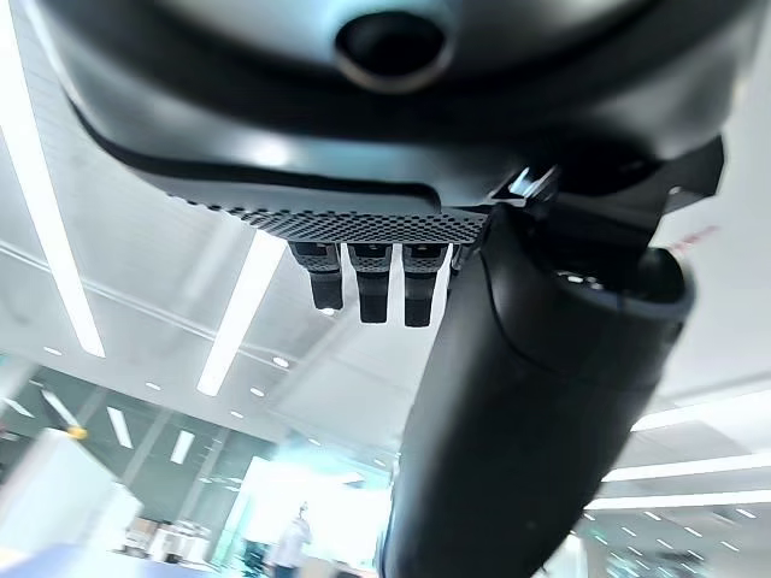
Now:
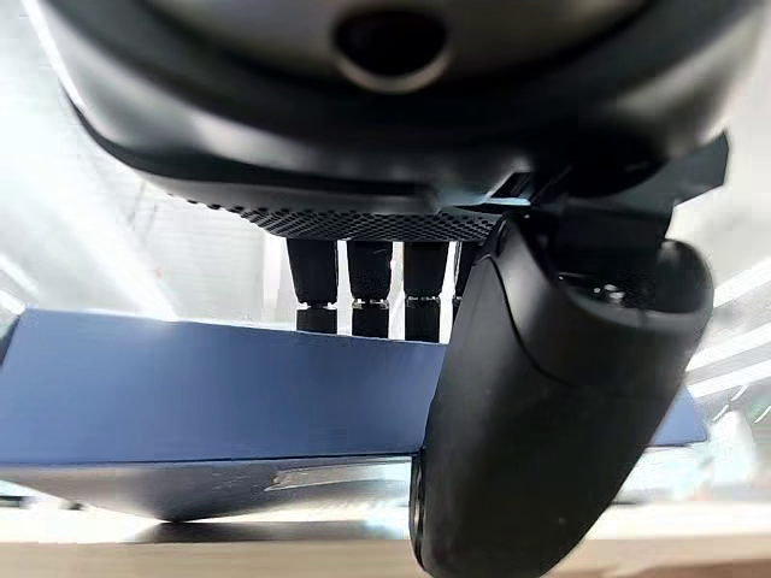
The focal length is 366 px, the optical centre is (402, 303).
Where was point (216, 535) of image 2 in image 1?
out of view
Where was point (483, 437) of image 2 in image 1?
on the gripper
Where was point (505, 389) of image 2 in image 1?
on the gripper
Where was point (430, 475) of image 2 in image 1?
on the gripper
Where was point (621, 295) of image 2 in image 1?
on the gripper
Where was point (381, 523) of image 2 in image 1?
out of view
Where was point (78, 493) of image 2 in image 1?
out of view
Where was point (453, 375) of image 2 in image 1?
on the gripper
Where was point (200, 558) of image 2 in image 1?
out of view
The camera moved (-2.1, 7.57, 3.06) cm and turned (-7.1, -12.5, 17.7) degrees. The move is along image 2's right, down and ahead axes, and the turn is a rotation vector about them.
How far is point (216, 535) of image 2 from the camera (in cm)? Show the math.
Match in image 1: out of view, so can't triangulate
Depth by eye ~ 16.2 cm
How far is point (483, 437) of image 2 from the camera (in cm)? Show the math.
Match in image 1: it moves with the camera, so can't triangulate
Depth by eye ~ 6.7 cm
